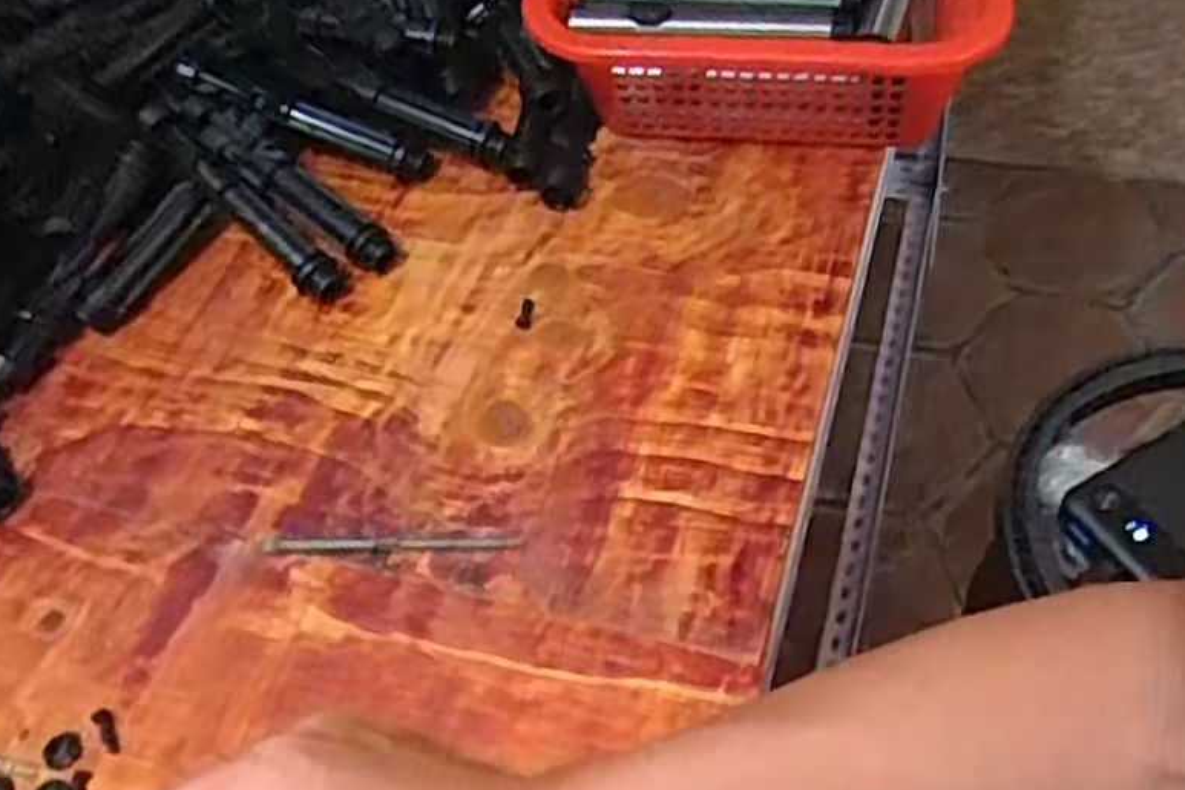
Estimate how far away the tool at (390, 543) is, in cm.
50.1
